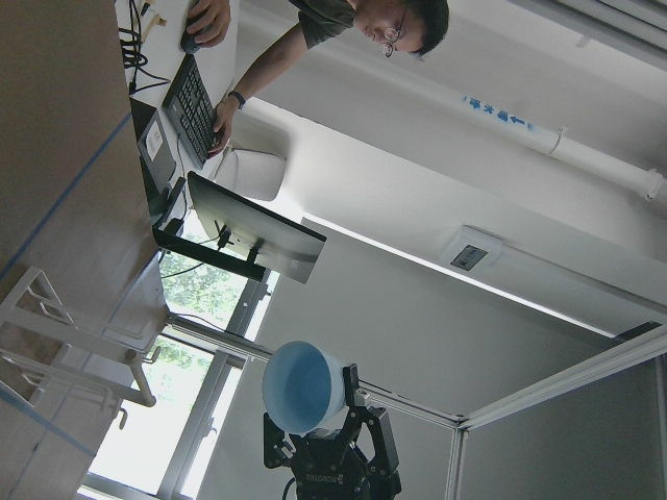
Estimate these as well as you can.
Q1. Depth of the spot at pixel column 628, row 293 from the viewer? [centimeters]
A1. I'd estimate 266.8 cm.

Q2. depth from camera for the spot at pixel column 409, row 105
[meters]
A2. Close to 2.453 m.

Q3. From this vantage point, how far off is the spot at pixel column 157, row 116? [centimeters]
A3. It's roughly 91.4 cm from the lens.

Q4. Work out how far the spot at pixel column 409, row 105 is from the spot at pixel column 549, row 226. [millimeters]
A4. They're about 929 mm apart.

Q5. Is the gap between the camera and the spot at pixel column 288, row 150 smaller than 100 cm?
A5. No.

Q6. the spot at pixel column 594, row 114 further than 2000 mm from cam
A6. Yes.

